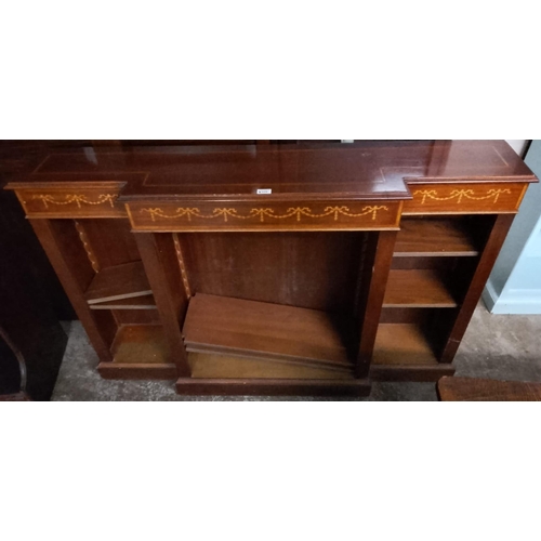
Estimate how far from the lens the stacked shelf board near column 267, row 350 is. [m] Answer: About 2.211 meters.
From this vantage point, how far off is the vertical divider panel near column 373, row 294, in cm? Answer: About 193.4 centimeters.
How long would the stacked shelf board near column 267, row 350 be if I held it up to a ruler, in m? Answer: About 0.644 meters.
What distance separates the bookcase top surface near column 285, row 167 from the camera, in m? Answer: About 1.761 meters.
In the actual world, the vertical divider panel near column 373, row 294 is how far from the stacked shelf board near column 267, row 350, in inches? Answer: About 19.5 inches.
